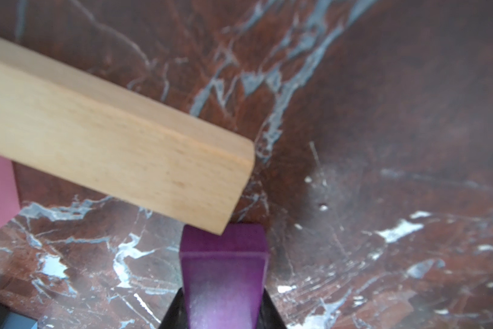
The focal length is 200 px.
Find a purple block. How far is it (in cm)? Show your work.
Pixel: (224, 262)
Edge pixels: (183, 287), (263, 285)
Apparent size = √((263 - 183)² + (287 - 285)²) = 80 px
Physical size ≈ 2.8 cm
Distance = focal length · physical size / apparent size = 200 · 2.8 / 80 = 7.0 cm
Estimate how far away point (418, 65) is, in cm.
4.6
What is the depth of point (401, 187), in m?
0.062
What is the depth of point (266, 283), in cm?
9.4
